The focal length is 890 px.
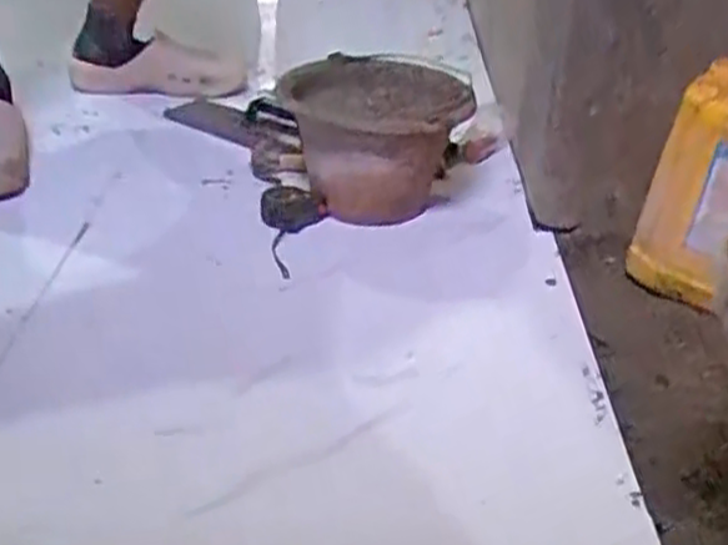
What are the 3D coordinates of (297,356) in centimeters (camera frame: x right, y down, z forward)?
(-6.9, 8.7, 92.7)

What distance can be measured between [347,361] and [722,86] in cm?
51.8

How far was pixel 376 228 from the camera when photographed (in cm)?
114.5

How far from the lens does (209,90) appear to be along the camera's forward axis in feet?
4.804

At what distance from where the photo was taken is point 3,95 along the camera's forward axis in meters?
1.268

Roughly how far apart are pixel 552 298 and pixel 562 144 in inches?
8.50

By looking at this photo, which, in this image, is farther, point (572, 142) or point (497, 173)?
point (497, 173)

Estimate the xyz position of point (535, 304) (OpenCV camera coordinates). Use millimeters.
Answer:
(200, 38, 1035)

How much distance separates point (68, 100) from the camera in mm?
1316

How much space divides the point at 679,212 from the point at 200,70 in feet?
2.809

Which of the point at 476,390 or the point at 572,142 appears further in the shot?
the point at 572,142

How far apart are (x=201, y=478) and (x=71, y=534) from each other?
0.357ft

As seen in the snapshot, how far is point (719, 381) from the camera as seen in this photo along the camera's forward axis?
39.13 inches

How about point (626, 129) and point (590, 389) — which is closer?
point (590, 389)

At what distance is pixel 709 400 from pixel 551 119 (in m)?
0.398

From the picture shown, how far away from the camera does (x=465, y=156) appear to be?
135.6 centimetres

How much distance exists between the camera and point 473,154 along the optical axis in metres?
1.366

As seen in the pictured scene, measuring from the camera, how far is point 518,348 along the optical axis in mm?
973

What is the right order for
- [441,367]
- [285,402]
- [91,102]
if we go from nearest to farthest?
[285,402] → [441,367] → [91,102]

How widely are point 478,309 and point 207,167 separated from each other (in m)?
0.455

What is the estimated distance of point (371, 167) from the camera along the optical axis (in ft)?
3.630

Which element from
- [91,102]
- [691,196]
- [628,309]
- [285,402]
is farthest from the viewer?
[91,102]

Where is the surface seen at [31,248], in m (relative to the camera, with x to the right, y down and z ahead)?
(-0.403, -0.029, 1.092)
